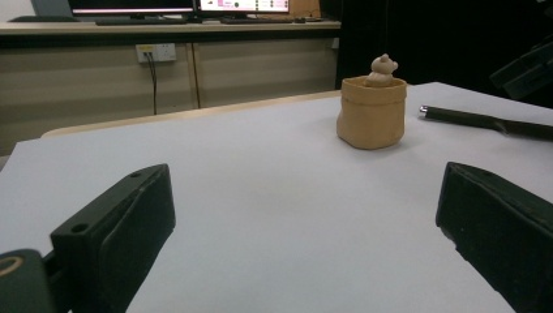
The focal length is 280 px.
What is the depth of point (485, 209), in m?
0.071
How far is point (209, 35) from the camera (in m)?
1.377
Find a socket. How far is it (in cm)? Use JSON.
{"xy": [162, 50], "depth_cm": 132.9}
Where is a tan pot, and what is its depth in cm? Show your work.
Location: (371, 118)
Endpoints: (341, 111), (403, 114)
Size in the image = √((403 - 341)² + (114 - 111)²) = 62 px
Physical size ≈ 7.5 cm
Distance from the camera = focal length × physical size / size in the image = 280 × 7.5 / 62 = 33.9 cm
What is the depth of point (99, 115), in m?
1.344
